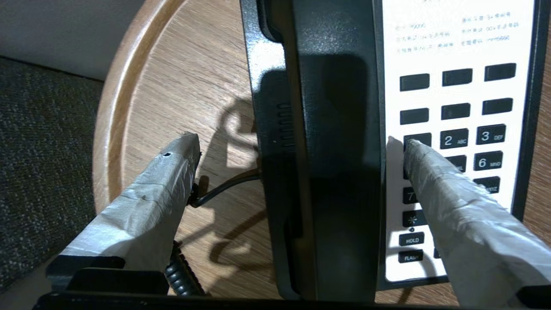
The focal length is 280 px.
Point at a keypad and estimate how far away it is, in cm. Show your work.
Location: (490, 134)
Opposite edges: (476, 136), (504, 132)
Apparent size = √((504 - 476)² + (136 - 132)²) = 28 px
Physical size ≈ 1.4 cm
Distance = focal length × physical size / apparent size = 280 × 1.4 / 28 = 14.0 cm
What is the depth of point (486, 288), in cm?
7.6
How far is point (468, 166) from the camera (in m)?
0.149
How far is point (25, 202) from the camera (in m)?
0.319
